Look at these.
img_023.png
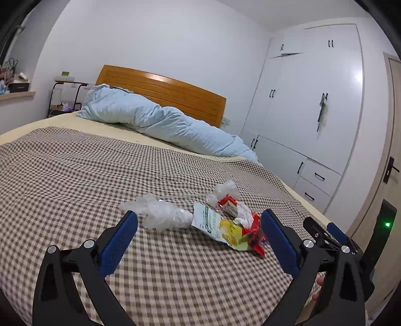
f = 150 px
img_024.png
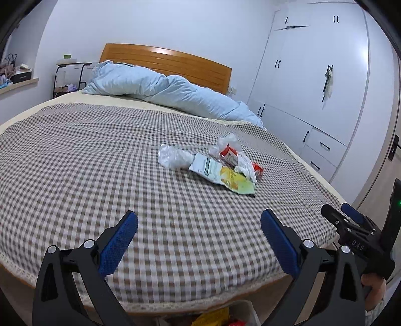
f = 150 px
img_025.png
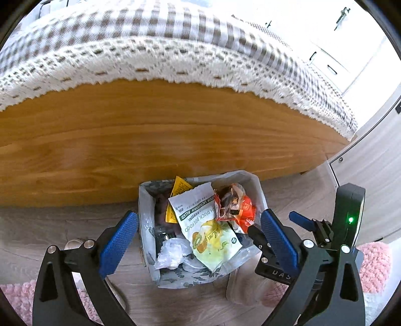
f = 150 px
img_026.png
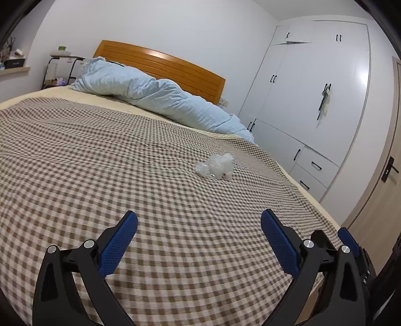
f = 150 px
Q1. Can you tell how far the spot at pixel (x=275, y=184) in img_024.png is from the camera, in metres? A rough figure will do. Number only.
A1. 0.4

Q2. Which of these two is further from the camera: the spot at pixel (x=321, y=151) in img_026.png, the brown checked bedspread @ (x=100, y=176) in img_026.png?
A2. spot at pixel (x=321, y=151) in img_026.png

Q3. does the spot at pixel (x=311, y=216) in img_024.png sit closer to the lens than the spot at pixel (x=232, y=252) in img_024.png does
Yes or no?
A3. no

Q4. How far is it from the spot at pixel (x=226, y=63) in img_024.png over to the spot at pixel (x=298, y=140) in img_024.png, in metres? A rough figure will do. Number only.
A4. 1.4

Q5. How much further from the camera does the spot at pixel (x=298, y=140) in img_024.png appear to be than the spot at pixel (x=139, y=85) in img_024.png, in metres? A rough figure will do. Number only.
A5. 0.4

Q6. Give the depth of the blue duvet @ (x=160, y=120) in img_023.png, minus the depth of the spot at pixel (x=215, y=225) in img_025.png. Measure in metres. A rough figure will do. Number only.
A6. 0.6

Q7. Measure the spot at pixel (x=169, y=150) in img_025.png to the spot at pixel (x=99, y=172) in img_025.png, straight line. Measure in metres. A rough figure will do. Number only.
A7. 0.1

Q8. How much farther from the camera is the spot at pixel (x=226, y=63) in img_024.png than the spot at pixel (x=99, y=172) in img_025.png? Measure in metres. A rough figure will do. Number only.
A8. 1.6

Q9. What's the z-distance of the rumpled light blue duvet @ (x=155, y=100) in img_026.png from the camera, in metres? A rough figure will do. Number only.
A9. 0.8

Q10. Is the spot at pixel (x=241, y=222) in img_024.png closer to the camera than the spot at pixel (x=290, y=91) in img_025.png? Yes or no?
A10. no

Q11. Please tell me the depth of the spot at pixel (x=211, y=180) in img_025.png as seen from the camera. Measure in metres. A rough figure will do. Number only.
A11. 0.3

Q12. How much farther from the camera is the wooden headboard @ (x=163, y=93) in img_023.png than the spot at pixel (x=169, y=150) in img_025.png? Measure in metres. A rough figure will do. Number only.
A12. 1.5

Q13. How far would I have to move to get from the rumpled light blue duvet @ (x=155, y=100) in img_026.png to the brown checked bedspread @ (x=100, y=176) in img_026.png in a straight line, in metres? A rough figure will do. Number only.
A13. 0.7

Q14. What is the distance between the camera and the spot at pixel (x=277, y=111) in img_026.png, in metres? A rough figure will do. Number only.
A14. 1.5

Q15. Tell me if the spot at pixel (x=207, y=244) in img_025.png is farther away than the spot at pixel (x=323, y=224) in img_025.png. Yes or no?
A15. yes

